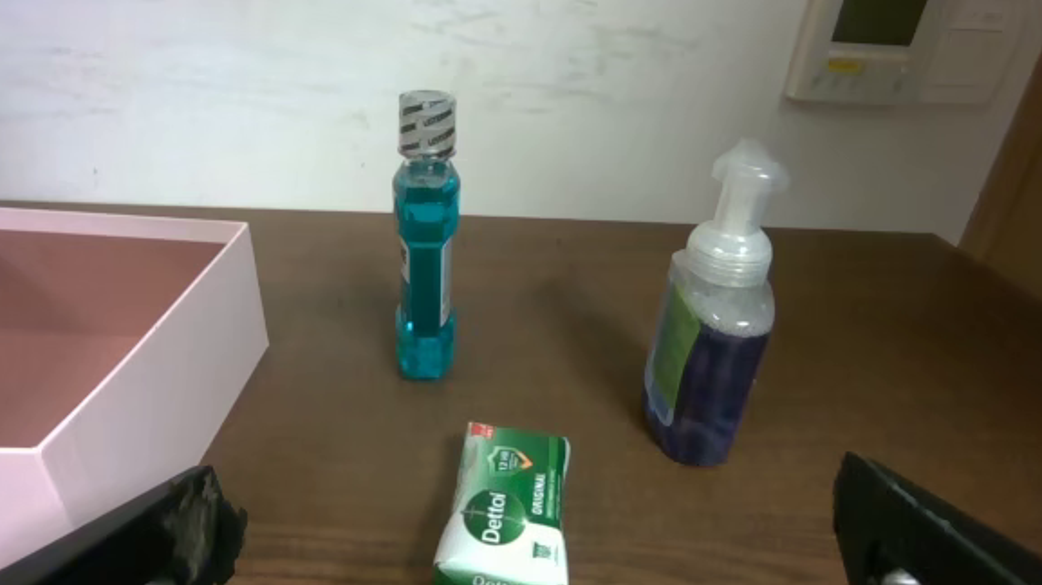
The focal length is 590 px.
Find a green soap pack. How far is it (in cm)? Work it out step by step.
Position in the image: (501, 557)
Opposite edges: (454, 507), (560, 525)
Apparent span = sqrt((560 - 454)^2 + (525 - 507)^2) = 108 px
Real span ≈ 4.7 cm
Depth = focal length * real span / apparent span = 590 * 4.7 / 108 = 25.7 cm
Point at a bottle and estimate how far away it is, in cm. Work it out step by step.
Position in the image: (717, 315)
Opposite edges: (666, 289), (773, 315)
Apparent span = sqrt((773 - 666)^2 + (315 - 289)^2) = 110 px
Real span ≈ 5.5 cm
Depth = focal length * real span / apparent span = 590 * 5.5 / 110 = 29.5 cm
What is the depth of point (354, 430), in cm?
34.2
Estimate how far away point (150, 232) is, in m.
0.360
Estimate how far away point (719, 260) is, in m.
0.296
